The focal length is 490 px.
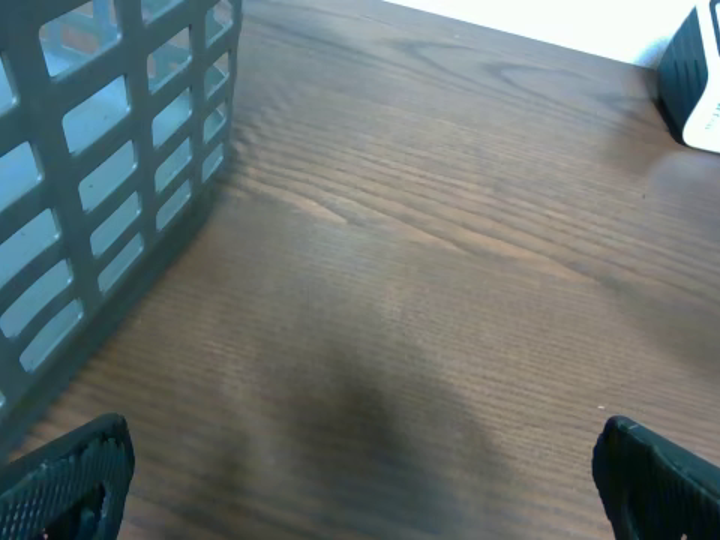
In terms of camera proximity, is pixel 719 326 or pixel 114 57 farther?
pixel 719 326

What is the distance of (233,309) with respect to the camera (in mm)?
243

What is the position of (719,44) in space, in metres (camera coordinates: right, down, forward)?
(0.297, -0.187, 0.398)

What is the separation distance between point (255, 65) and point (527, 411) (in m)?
0.326

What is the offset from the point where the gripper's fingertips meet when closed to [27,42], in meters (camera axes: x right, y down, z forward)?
(-0.071, -0.083, 0.009)

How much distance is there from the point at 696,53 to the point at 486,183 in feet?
0.795

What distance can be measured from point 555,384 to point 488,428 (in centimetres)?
4.7

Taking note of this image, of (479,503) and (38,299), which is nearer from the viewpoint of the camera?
(38,299)

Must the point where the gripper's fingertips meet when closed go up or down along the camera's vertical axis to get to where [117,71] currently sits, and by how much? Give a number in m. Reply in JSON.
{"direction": "up", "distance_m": 0.090}

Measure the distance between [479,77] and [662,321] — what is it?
26.9 centimetres

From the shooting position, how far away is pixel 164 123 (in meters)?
0.188

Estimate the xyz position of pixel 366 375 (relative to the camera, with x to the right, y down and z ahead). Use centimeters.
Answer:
(0.3, 5.0, 23.2)

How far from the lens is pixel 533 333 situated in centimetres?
26.4

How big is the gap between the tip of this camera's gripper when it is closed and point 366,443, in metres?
0.124

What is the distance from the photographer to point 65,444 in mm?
82

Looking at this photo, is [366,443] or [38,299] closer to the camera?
[38,299]

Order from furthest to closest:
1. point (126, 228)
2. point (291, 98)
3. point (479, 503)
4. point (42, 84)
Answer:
1. point (291, 98)
2. point (479, 503)
3. point (126, 228)
4. point (42, 84)

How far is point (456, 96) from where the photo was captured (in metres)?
0.412

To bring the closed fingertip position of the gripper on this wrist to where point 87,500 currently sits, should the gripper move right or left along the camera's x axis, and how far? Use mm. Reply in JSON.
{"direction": "left", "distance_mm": 47}

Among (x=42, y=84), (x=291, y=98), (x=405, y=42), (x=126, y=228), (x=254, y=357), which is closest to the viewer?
(x=42, y=84)

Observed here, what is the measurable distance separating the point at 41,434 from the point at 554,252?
0.286 m

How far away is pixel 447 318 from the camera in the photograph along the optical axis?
0.261 m

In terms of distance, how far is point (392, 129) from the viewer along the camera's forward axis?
366 mm

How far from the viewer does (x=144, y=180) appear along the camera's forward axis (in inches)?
7.02

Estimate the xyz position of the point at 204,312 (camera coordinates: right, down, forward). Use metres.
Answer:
(-0.076, 0.021, 0.240)

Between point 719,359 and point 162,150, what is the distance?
1.009ft

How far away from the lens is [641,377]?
257 mm
